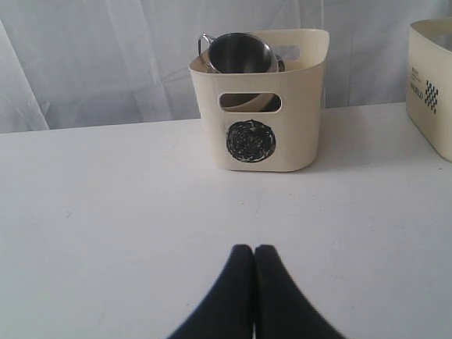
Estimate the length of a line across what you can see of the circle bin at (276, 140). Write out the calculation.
Physical size ≈ 15.7 cm
Opposite edges: (197, 100), (320, 100)
Size in the image = 320 - 197 = 123 px
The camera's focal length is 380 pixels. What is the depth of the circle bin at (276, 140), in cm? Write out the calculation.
Distance = focal length * physical size / size in the image = 380 * 15.7 / 123 = 48.5 cm
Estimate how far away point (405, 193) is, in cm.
46.1
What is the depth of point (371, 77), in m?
0.755
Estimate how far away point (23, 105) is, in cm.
79.7
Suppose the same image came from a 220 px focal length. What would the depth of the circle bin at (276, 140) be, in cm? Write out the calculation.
Distance = focal length * physical size / size in the image = 220 * 15.7 / 123 = 28.1 cm
